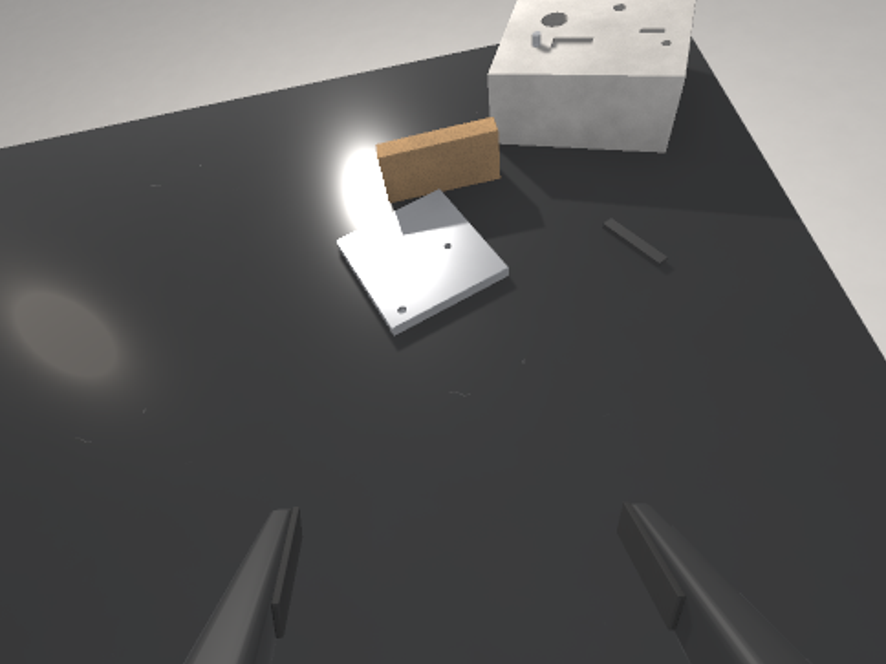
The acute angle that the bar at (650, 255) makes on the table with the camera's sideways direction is 54°.
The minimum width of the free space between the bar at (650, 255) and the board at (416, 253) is 9.2 centimeters.
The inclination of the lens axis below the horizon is 55°.
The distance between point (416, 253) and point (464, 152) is 10.5 centimeters.
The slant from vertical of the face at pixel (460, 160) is 0°.
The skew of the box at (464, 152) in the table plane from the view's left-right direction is 9°.
